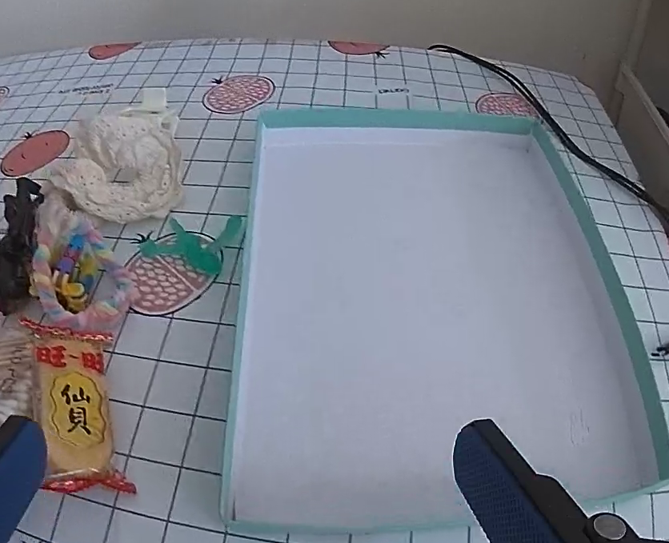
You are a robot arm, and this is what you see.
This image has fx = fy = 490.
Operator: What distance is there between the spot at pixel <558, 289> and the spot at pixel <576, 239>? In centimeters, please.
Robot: 4.6 centimeters
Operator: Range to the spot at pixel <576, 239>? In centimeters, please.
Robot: 31.9 centimeters
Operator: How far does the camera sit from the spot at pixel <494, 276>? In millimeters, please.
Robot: 303 millimeters
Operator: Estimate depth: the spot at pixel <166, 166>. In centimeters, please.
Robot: 33.0 centimeters
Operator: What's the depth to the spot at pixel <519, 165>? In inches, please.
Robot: 14.8 inches
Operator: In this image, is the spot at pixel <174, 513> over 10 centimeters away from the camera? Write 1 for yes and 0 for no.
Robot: 1
